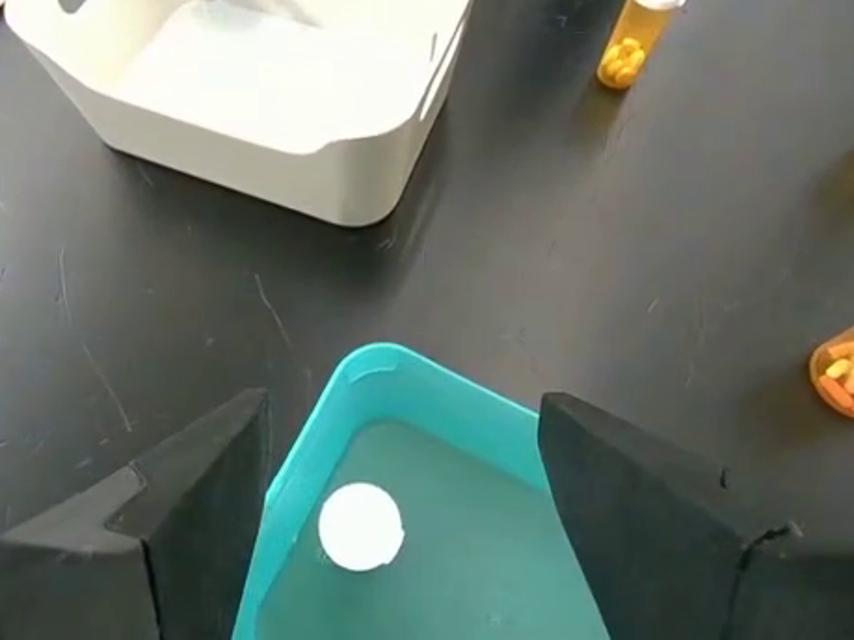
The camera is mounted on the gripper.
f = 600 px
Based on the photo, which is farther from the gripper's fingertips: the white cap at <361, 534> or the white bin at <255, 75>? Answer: The white bin.
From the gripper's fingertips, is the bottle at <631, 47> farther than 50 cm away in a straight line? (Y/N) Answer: N.
